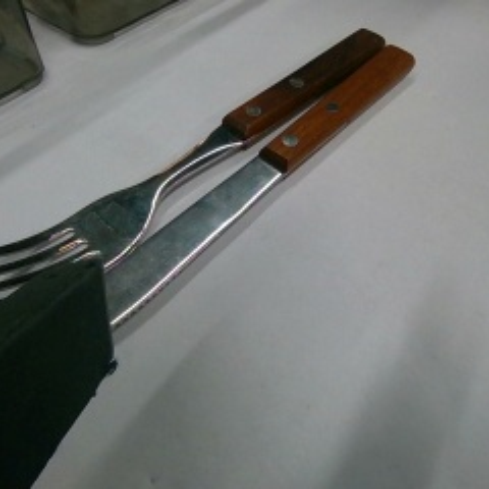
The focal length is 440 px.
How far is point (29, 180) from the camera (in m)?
0.146
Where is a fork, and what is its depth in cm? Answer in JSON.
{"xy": [102, 229], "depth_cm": 13.6}
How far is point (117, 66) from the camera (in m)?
0.187
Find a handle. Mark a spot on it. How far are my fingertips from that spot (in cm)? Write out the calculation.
Where the fingertips would meet: pixel (325, 269), depth ≈ 11.2 cm
Handle: pixel (302, 86), depth ≈ 17.8 cm
Ahead = object depth − fingertip depth = 17.8 − 11.2 = 6.6 cm
Right of the fingertips ≈ -0.3 cm
Down from the fingertips ≈ -7.0 cm
Total distance = √(ahead² + right² + down²) = √(6.6² + (-0.3)² + (-7.0)²) = 9.6 cm
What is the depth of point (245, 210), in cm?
14.7
